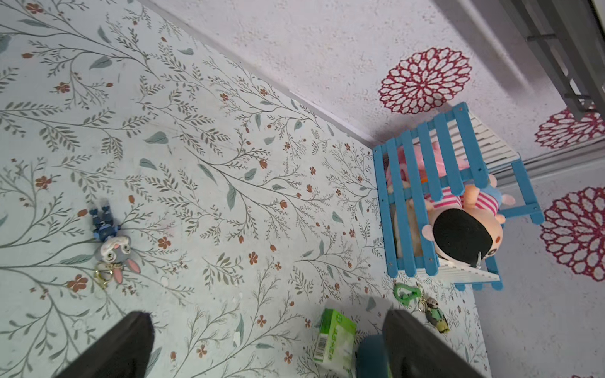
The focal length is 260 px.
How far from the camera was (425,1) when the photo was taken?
0.435 meters

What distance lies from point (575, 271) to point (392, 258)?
1.582 ft

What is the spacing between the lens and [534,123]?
0.682m

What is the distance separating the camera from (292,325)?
1.307 ft

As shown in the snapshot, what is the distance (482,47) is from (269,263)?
1.748ft

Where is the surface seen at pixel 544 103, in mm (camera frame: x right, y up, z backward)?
(526, 179, -625)

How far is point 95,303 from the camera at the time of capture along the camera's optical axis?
252 mm

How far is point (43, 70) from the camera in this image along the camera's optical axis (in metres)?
0.274

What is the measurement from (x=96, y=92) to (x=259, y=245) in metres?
0.297

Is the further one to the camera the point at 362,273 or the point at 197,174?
the point at 362,273

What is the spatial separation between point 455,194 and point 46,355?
615mm

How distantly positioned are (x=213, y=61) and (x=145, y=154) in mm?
217

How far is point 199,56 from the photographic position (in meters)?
0.430

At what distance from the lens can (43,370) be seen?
213mm

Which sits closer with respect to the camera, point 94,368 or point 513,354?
point 94,368

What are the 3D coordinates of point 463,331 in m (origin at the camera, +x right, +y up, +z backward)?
(0.396, -0.332, -0.711)

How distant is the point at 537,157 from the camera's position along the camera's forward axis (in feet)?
2.610

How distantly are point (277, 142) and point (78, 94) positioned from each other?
0.997 feet

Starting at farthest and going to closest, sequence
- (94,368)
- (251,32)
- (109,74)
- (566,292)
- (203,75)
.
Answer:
(566,292)
(251,32)
(203,75)
(109,74)
(94,368)

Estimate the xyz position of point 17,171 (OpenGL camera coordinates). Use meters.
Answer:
(-0.295, 0.016, -0.237)

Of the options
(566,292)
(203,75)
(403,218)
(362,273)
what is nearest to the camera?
(203,75)

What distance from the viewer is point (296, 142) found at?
521 mm

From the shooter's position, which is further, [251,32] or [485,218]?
[485,218]
